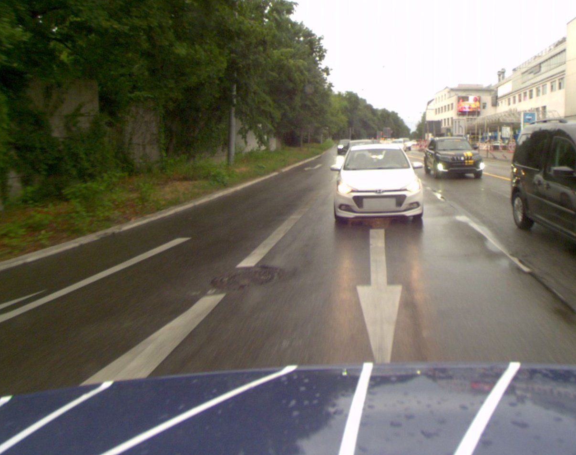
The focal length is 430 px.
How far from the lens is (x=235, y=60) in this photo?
1768cm

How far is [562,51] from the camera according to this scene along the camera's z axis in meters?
56.9

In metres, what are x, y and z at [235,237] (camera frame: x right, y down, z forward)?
(-0.86, 0.15, 8.50)

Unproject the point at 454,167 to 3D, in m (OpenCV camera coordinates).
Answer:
(6.10, -2.10, 14.87)

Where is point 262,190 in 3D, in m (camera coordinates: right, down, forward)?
(-0.74, -1.35, 15.78)

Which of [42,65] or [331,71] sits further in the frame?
[331,71]

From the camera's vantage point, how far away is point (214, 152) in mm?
22961

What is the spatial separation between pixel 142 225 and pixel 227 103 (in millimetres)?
12353

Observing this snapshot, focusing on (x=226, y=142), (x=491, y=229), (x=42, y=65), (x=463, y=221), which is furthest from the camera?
(x=226, y=142)

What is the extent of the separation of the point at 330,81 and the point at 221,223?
3566 cm

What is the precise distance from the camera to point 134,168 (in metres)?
17.1

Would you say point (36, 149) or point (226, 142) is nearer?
point (36, 149)

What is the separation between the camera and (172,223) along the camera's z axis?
1063 cm

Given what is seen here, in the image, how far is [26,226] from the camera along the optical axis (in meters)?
8.66

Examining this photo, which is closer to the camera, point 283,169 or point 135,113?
point 135,113

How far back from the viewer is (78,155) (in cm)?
1207

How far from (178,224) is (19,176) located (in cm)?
426

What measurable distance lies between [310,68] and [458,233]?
1310 inches

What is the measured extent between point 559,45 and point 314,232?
71957mm

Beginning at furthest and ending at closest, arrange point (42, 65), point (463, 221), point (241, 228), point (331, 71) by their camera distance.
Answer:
point (331, 71)
point (42, 65)
point (241, 228)
point (463, 221)

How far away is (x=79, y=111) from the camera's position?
1241 centimetres

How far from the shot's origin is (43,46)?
10.6 metres

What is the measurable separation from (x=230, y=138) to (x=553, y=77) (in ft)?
206
